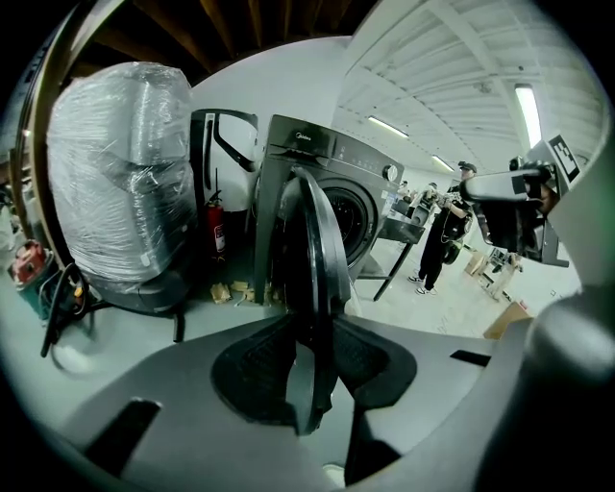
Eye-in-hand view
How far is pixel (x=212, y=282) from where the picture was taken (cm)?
76.6 cm.
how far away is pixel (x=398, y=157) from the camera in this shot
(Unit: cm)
434.7 cm.
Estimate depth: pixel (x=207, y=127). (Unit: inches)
29.5 in.
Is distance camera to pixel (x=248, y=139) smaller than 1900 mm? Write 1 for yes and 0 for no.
1
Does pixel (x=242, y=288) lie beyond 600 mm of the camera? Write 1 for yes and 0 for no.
1
